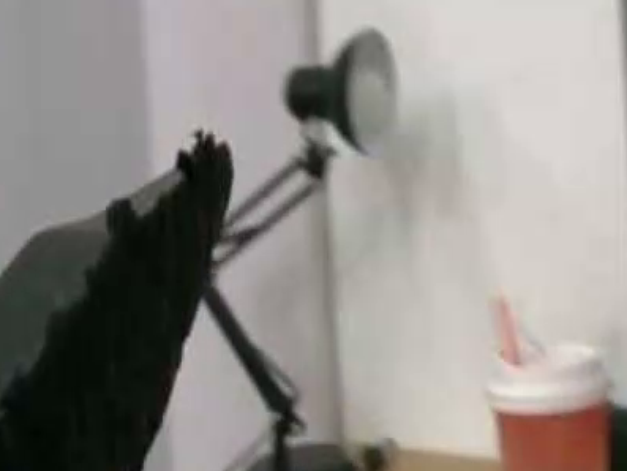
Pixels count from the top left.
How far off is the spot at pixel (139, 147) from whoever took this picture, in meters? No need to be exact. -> 1.5 m.
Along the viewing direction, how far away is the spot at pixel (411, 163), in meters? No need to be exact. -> 1.2 m.
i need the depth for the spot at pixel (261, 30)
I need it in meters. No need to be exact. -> 1.3 m.
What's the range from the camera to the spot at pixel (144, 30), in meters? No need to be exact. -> 1.5 m.
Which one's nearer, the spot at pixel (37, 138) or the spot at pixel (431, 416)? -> The spot at pixel (431, 416).
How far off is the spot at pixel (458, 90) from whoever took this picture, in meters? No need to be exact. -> 1.1 m.
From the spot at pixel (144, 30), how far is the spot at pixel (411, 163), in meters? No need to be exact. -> 0.6 m.
